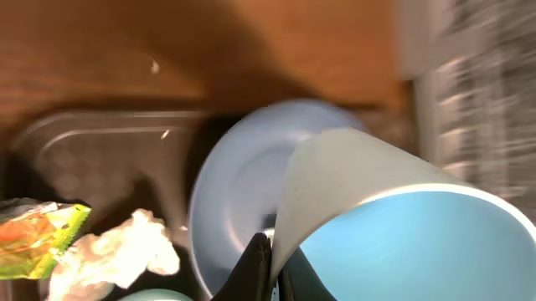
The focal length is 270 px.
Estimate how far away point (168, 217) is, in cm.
23.8
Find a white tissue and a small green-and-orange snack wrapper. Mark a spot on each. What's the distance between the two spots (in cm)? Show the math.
White tissue: pixel (106, 259), depth ≈ 18.6 cm
Small green-and-orange snack wrapper: pixel (39, 225), depth ≈ 18.5 cm
Difference in the image plane ≈ 5.1 cm
Depth difference = 18.6 - 18.5 = 0.1 cm
Distance = √(difference in the image plane² + depth difference²) = √(5.1² + 0.1²) = 5.1 cm
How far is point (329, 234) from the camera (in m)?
0.125
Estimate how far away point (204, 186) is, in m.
0.224
